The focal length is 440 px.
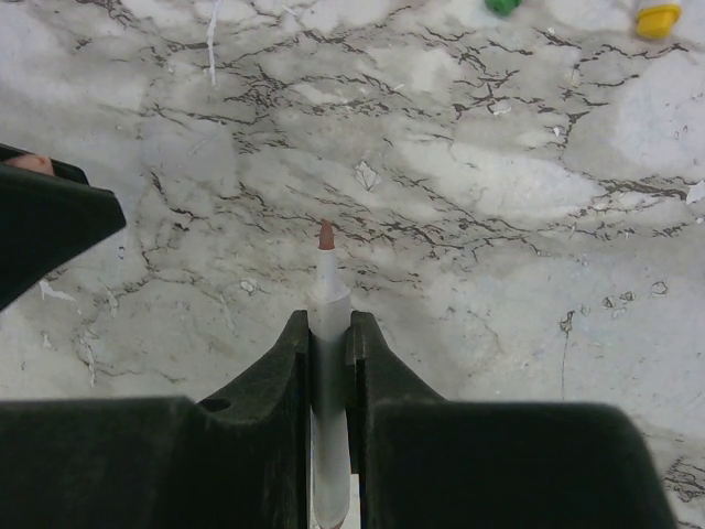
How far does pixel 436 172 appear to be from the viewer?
0.169 m

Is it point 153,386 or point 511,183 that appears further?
point 153,386

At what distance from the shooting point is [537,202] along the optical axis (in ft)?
0.544

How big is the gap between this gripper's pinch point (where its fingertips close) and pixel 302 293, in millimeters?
40

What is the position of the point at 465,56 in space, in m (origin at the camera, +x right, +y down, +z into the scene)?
(0.041, -0.078, 0.160)

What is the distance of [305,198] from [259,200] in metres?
0.020

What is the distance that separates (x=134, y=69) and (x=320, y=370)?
0.148 m

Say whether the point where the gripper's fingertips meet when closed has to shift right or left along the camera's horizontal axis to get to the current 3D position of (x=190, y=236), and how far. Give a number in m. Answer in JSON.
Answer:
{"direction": "left", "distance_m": 0.065}

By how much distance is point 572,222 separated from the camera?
165 mm

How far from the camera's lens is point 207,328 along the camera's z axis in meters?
0.195

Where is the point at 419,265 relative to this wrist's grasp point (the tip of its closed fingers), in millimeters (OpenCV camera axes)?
(33, -19, 27)

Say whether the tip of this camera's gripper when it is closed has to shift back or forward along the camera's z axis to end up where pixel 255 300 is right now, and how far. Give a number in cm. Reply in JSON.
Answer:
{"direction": "forward", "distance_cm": 4.0}

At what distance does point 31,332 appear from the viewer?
0.683 ft

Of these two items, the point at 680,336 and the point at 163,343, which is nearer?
the point at 680,336

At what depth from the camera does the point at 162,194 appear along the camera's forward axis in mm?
186

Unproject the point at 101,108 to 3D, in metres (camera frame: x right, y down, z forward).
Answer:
(-0.108, -0.067, 0.183)

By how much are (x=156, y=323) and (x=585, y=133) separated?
0.195m

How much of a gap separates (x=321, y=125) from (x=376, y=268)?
61 mm

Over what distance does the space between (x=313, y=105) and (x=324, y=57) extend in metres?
0.018

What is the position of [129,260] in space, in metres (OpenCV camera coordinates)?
(-0.101, -0.003, 0.194)

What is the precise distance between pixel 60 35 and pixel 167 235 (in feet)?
0.306

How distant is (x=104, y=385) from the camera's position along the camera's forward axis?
0.208 meters

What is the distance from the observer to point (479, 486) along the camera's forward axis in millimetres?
30

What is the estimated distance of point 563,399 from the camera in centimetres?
17.8
